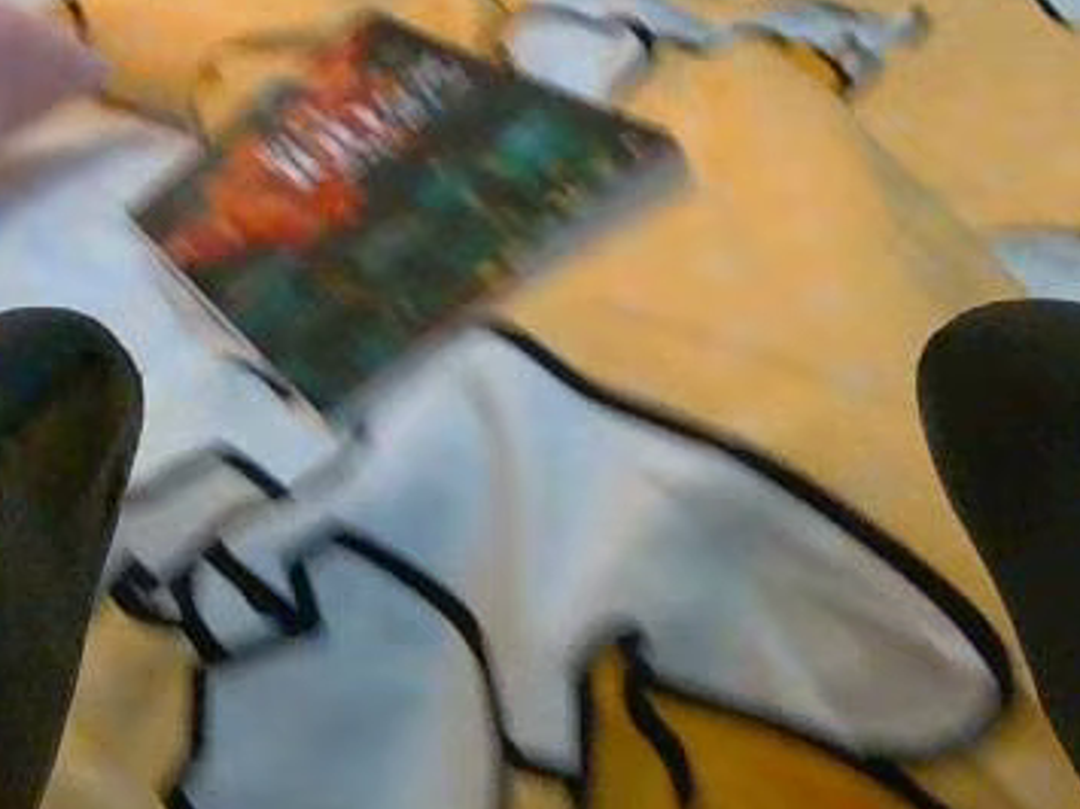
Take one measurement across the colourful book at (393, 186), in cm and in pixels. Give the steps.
Real span ≈ 14.2 cm
Edge pixels: (219, 313), (537, 83)
Span in the image = √((537 − 219)² + (313 − 83)²) = 392 px
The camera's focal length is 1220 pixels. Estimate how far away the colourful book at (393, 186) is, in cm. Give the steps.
Depth = focal length × real span / span in the image = 1220 × 14.2 / 392 = 44.2 cm
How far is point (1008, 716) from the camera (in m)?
0.26
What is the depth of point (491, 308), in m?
0.36
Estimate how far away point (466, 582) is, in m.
0.31
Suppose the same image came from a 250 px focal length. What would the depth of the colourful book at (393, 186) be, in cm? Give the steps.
Depth = focal length × real span / span in the image = 250 × 14.2 / 392 = 9.1 cm
